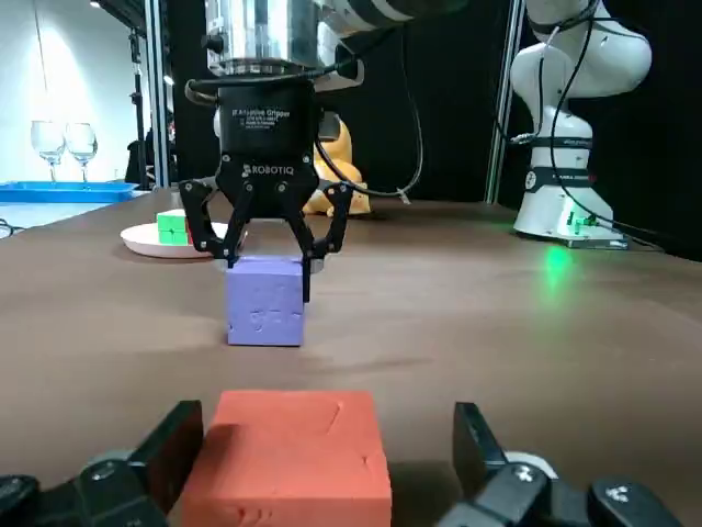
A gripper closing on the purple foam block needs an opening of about 0.062 meters.
